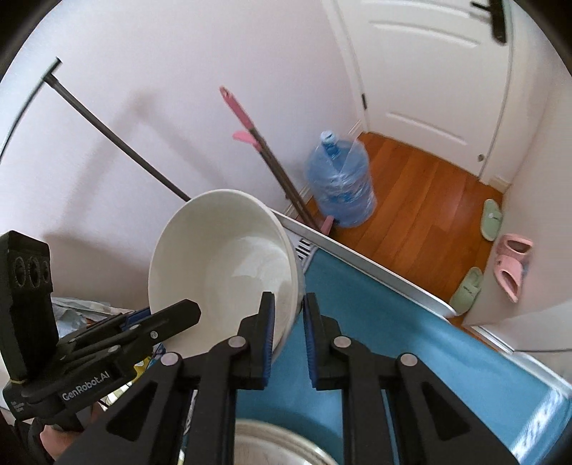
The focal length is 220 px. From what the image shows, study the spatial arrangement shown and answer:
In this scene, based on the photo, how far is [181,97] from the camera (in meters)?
0.44

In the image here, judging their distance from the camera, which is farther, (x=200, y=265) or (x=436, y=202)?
(x=436, y=202)

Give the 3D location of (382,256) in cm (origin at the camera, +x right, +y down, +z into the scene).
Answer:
(39.5, 5.0, 84.4)

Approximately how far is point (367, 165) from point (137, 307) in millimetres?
956

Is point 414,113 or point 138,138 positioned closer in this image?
point 138,138

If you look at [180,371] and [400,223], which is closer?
[180,371]

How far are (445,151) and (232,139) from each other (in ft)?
3.30

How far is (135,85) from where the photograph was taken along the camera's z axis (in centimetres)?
33.3

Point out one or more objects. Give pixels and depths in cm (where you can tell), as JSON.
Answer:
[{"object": "pink-handled mop", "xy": [250, 129], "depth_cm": 38.4}, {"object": "wall", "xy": [545, 209]}, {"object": "big blue water bottle", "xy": [340, 186]}, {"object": "table", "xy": [411, 343], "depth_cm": 15.8}]

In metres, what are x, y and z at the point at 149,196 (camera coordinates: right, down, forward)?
(-0.383, -0.133, 0.518)

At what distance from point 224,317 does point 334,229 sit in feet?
2.79

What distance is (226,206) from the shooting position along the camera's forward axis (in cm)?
15.9

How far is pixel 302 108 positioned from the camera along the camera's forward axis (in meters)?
0.74

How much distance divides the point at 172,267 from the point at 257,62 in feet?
2.25

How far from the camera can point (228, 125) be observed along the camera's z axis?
1.906 feet

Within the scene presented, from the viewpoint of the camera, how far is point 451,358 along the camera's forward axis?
0.443 feet

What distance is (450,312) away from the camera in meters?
0.14

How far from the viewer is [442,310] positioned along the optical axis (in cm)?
14.5
